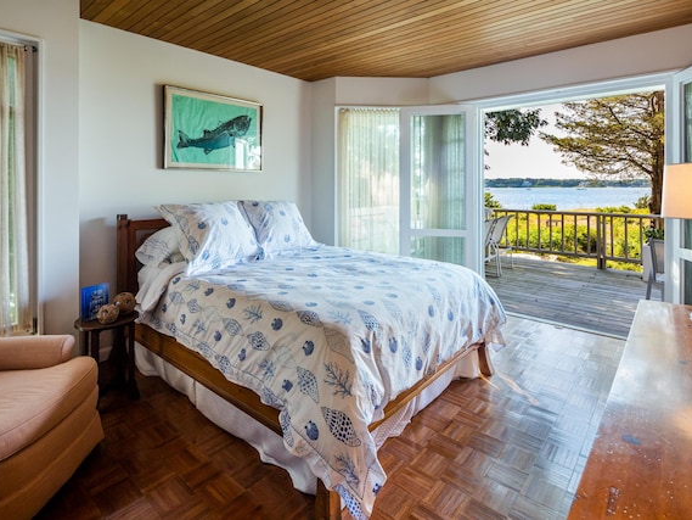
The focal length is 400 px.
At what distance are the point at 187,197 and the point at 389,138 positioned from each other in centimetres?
214

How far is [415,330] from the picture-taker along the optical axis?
1991mm

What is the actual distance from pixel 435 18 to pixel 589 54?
148 cm

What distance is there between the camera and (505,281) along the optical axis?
577 centimetres

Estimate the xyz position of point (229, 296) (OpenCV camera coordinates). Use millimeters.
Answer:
(-609, 190, 2105)

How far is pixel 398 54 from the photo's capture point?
11.6ft

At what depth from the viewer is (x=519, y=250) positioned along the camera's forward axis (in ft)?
24.8

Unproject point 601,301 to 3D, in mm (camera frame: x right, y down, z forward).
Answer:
(2975, 482, 4725)

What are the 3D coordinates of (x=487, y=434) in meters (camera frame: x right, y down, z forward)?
(0.74, 0.92, 2.14)

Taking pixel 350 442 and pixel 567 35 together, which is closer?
pixel 350 442

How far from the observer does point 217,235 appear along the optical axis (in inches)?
108

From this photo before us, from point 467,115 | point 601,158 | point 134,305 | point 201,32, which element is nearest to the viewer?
point 134,305

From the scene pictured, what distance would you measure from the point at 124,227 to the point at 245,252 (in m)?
0.92

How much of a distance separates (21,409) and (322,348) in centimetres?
112

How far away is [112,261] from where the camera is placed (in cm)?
304

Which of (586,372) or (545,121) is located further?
(545,121)

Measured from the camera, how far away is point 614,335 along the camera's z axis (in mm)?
3597

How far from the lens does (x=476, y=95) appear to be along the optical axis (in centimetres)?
396

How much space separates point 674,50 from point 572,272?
151 inches

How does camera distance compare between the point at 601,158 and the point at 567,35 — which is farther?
the point at 601,158

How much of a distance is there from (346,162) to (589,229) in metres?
4.68

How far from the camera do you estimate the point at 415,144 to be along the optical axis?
13.8 feet

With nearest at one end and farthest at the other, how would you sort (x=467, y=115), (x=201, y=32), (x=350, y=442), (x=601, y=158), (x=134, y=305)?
(x=350, y=442), (x=134, y=305), (x=201, y=32), (x=467, y=115), (x=601, y=158)
